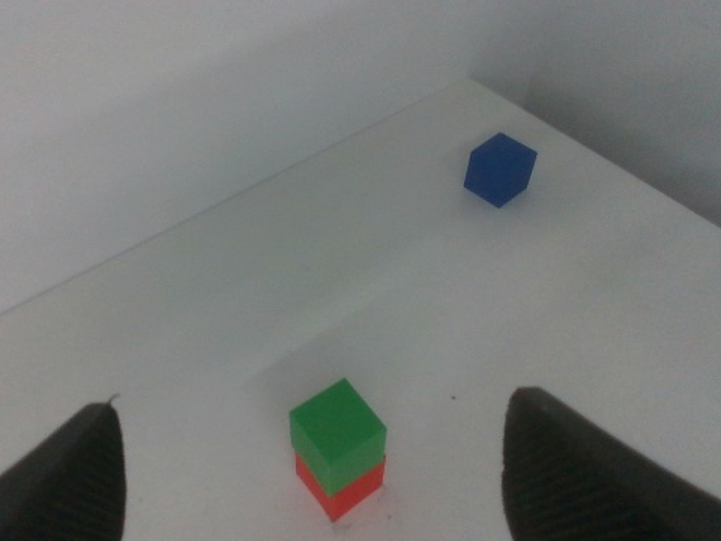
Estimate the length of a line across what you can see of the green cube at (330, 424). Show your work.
Actual size ≈ 6.5 cm
Opposite edges: (312, 398), (364, 472)
Size in pixels = √((364 - 312)² + (472 - 398)²) = 90 px
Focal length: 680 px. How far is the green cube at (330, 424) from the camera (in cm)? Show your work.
Depth = focal length × actual size / size in pixels = 680 × 6.5 / 90 = 49.1 cm
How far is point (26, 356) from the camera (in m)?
0.66
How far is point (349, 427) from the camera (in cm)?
47.4
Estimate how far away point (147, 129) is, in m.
0.67
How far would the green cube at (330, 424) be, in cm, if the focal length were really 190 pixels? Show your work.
Depth = focal length × actual size / size in pixels = 190 × 6.5 / 90 = 13.7 cm
